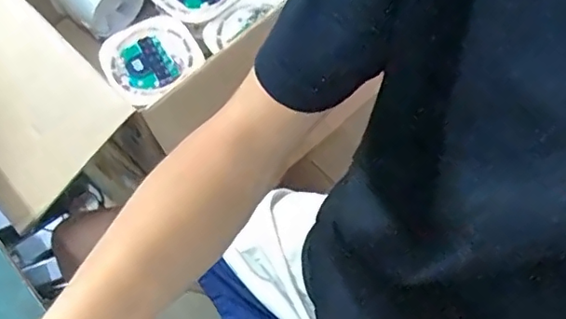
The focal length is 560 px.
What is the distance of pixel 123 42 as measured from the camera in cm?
85.3

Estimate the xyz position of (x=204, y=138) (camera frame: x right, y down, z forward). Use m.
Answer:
(-0.050, -0.013, 0.346)

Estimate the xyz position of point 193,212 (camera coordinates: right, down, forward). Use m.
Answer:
(-0.054, 0.031, 0.321)

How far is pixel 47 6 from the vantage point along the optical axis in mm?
927

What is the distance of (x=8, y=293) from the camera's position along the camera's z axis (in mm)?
329

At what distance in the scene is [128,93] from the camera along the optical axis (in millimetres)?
798

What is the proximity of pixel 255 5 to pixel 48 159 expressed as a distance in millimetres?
420

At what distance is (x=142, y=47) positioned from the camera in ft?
2.781

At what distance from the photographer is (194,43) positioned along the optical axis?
859 mm

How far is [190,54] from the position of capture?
84.5cm

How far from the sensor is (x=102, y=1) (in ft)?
2.929

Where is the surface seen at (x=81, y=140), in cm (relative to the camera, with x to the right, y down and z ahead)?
(-24.6, -2.4, 65.6)

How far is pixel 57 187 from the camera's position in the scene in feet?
2.018

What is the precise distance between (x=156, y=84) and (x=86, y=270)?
0.577 metres

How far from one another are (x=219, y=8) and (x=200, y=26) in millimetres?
40
